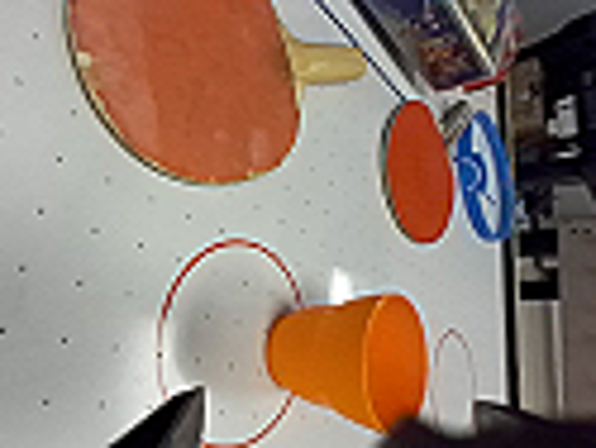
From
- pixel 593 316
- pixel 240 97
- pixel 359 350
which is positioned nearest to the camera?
pixel 359 350

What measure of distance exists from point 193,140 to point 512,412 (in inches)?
7.84

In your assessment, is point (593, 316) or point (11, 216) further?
point (593, 316)

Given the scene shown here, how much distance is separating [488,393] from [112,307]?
0.54 meters

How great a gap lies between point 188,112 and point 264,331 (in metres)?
0.14

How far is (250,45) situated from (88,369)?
8.67 inches

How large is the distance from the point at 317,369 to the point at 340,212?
0.15 m

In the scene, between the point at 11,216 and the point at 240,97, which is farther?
the point at 240,97

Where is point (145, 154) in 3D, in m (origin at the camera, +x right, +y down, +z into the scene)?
(-0.079, -0.036, 0.219)

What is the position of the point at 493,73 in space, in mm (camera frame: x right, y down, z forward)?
(212, -164, 488)

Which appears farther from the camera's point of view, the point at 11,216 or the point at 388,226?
the point at 388,226

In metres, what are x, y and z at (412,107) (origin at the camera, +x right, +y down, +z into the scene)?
(0.123, -0.126, 0.478)

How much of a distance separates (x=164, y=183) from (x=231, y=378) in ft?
0.40

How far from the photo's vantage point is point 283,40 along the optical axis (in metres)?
0.32

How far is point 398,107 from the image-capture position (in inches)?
18.23

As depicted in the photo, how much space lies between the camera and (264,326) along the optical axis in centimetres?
28.1

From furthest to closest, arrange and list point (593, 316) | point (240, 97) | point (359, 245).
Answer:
1. point (593, 316)
2. point (359, 245)
3. point (240, 97)

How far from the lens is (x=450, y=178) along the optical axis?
53.5 cm

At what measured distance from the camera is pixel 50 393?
0.582ft

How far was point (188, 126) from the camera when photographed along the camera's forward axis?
24.1cm

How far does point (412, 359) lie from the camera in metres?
0.28

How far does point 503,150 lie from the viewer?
698 mm

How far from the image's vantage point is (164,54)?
0.23 m
